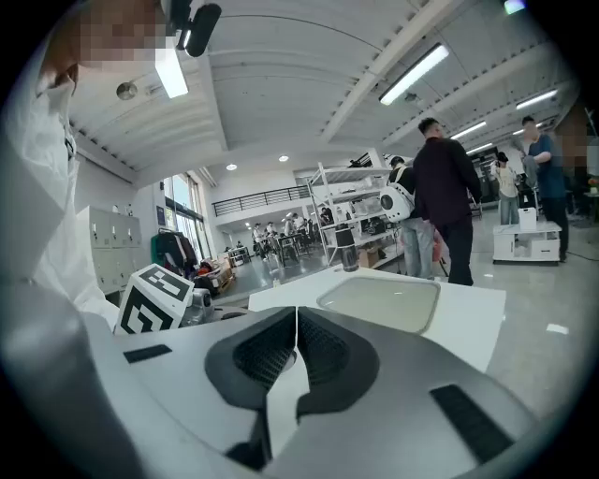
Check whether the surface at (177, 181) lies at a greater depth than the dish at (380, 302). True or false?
true
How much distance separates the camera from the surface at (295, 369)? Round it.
It's 0.2 meters away.
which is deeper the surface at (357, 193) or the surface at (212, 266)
Looks like the surface at (212, 266).
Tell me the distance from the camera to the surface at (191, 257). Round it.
I'd say 2.8 meters.
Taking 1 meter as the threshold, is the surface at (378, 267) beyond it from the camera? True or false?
true
